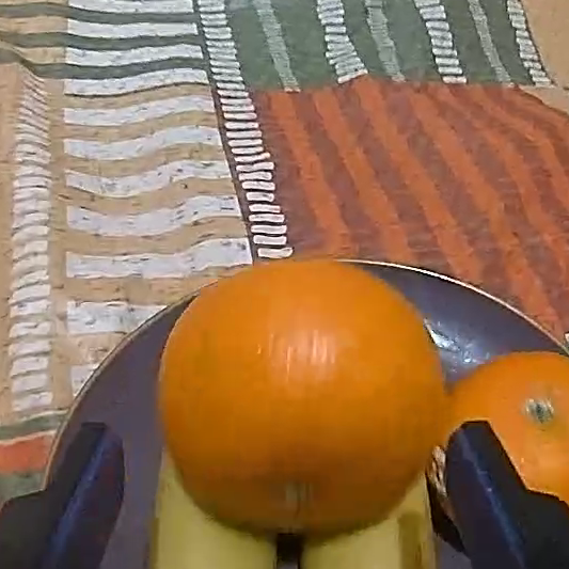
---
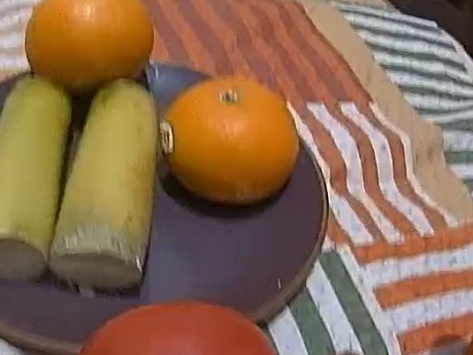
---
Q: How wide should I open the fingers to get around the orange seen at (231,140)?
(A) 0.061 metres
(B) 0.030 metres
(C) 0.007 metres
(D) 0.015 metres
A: (A)
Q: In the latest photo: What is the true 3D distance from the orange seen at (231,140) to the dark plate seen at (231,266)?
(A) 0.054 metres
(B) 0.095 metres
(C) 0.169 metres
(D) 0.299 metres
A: (A)
